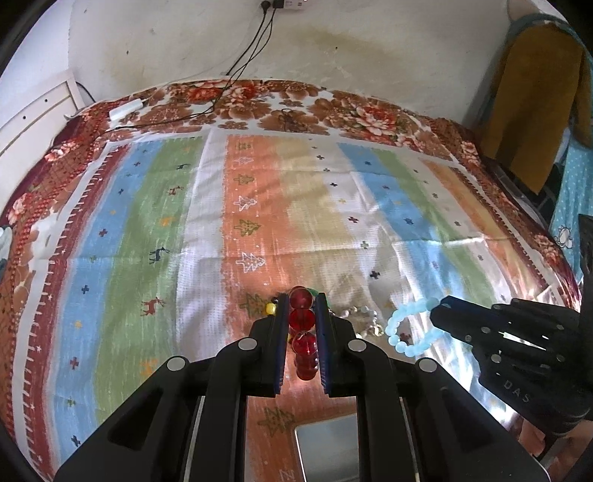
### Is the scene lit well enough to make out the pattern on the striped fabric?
yes, well enough

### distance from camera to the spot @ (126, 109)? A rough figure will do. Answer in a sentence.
The distance from the camera to the spot @ (126, 109) is 0.59 m.

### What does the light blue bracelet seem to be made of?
It seems to be made of round, glossy beads strung together.

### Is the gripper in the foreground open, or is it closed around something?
closed around something

